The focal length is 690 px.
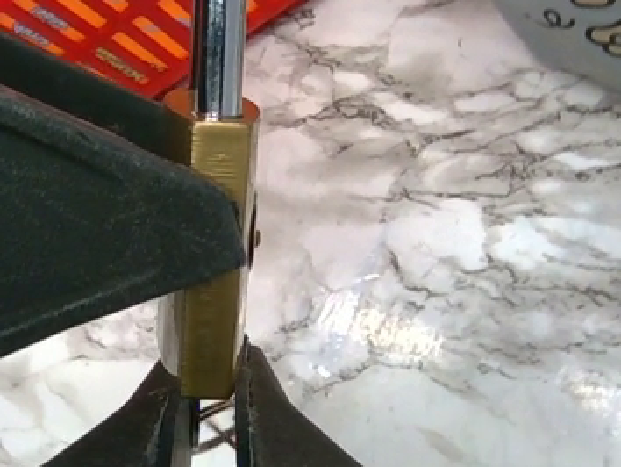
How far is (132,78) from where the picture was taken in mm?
370

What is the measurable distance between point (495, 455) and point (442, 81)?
0.157 metres

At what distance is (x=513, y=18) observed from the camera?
0.254 m

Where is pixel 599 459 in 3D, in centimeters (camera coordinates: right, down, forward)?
(9.2, 7.2, 22.6)

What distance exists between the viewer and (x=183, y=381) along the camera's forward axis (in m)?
0.116

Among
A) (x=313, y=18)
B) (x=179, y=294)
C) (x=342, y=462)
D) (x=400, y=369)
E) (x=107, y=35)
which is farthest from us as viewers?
(x=313, y=18)

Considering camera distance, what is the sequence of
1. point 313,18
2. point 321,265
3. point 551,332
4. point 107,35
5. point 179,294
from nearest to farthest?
point 179,294, point 551,332, point 321,265, point 107,35, point 313,18

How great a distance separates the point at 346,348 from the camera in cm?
28.4

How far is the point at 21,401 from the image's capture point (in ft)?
1.219

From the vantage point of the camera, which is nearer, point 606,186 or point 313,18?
point 606,186

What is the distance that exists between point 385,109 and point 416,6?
0.053 metres

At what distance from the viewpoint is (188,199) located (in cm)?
9.3

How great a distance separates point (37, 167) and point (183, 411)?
0.163ft

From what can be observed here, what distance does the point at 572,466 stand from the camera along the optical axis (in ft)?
0.749

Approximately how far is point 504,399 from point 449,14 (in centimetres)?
17.1

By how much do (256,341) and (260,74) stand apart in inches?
5.67

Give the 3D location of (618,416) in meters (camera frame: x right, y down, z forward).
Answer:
(0.099, 0.059, 0.228)

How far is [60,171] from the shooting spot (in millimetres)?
88

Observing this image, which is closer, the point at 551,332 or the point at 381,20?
the point at 551,332

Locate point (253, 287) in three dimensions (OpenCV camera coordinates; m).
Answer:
(-0.027, 0.025, 0.319)

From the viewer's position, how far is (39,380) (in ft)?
1.214

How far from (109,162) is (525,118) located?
0.738 feet

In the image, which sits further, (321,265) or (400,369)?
(321,265)
